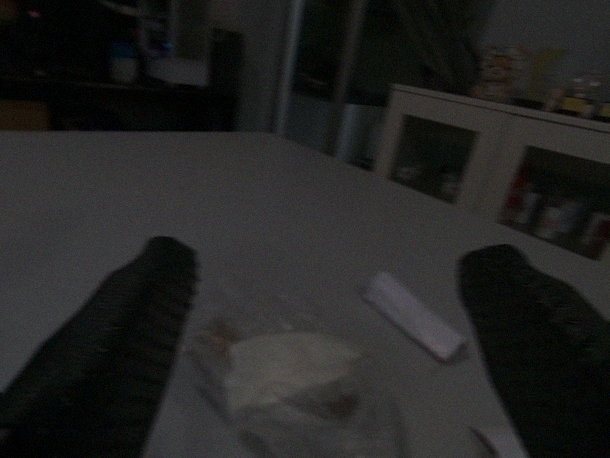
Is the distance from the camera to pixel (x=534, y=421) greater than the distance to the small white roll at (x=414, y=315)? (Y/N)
N.
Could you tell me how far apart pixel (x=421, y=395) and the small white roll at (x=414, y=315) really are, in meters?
About 0.075 meters.
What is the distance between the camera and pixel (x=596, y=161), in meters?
About 0.875 meters.
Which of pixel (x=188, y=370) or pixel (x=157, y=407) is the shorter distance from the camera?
Pixel (x=157, y=407).
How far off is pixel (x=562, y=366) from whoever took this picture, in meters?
About 0.066 meters.
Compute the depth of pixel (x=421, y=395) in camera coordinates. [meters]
About 0.278 meters.
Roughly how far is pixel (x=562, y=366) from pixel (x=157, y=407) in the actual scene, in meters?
About 0.074 meters.
